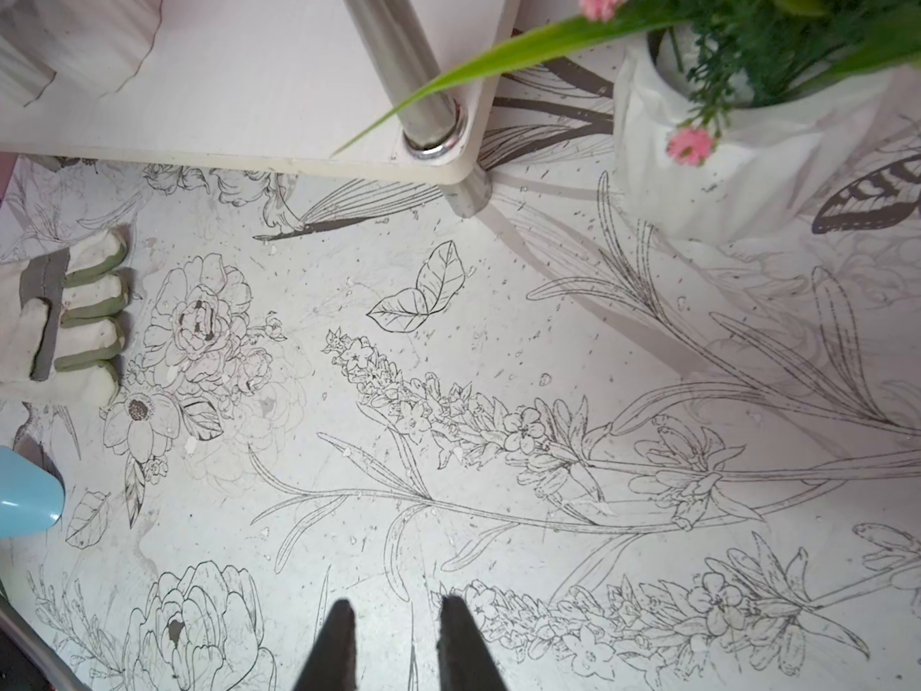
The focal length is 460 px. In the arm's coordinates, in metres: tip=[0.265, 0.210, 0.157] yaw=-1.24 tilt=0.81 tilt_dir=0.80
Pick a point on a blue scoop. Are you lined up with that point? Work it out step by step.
Blue scoop: at (12, 496)
Where the gripper would land if lowered vertically: (528, 547)
Offset right in the picture ≈ -0.412 m
Offset up in the picture ≈ 0.016 m
Picture right, in the arm's axes = (cos(yaw), sin(yaw)) = (cos(-1.24), sin(-1.24)) = (0.325, -0.946)
Picture up, in the arm's axes = (-sin(yaw), cos(yaw)) = (0.946, 0.325)
Move = offset right · picture right + offset up · picture up = -0.412 · (0.325, -0.946) + 0.016 · (0.946, 0.325) = (-0.119, 0.395) m
Goal = tip + move = (0.265, 0.210) + (-0.119, 0.395) = (0.146, 0.605) m
Distance to move = √((-0.119)² + 0.395²) = 0.413 m
Lined up (within 0.02 m)? 0.413 ≥ 0.02, so no
